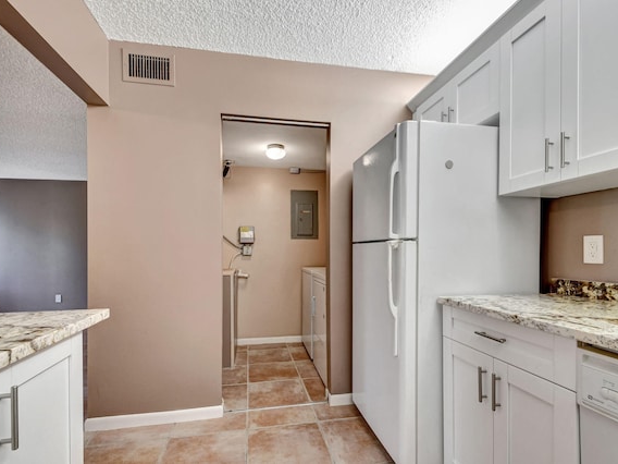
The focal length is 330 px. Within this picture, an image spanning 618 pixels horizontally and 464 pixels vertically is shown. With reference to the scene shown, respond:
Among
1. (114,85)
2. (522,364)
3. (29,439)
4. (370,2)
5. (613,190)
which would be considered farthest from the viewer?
(114,85)

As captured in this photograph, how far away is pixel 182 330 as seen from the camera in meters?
2.26

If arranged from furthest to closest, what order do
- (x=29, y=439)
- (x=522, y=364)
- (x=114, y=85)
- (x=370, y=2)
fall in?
(x=114, y=85) → (x=370, y=2) → (x=522, y=364) → (x=29, y=439)

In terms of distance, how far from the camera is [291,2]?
1822mm

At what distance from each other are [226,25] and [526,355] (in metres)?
2.27

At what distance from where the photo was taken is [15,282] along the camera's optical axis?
5.60 meters

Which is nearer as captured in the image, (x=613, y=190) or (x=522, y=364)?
(x=522, y=364)

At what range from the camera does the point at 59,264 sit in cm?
567

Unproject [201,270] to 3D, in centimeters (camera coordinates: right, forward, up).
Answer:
(-73, 229, -26)

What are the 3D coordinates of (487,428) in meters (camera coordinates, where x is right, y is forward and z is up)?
(0.70, 1.30, -0.77)

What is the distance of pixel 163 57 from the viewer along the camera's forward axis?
7.37 ft

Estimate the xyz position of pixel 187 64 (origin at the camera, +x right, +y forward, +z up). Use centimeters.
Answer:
(-82, 228, 113)

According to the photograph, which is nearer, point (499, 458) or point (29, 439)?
point (29, 439)

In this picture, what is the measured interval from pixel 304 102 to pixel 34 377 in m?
2.16

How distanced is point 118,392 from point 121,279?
73 cm

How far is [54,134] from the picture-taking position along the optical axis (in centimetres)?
371

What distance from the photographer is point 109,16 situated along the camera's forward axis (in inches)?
77.0

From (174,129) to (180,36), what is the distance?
57 centimetres

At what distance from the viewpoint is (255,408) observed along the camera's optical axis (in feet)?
7.94

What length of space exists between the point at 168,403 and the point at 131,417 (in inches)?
9.2

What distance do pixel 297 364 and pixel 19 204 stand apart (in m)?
5.50

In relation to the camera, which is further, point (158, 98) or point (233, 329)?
point (233, 329)

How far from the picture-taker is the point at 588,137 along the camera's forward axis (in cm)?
121
